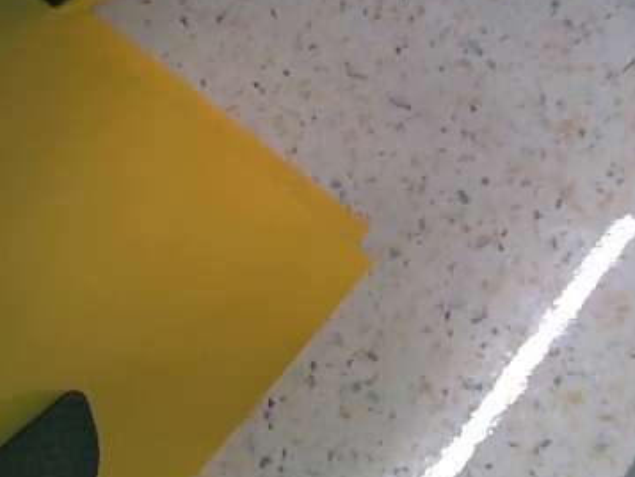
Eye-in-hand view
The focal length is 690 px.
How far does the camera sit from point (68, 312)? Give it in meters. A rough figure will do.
0.17 m
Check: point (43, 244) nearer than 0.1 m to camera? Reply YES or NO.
NO
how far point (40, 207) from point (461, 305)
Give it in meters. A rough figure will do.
0.11 m
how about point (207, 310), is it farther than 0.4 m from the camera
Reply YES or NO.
NO
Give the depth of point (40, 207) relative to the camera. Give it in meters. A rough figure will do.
0.17 m
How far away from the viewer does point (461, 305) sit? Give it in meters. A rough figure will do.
0.18 m
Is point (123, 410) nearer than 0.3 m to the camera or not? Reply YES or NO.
YES
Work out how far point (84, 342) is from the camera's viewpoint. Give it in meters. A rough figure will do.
0.17 m
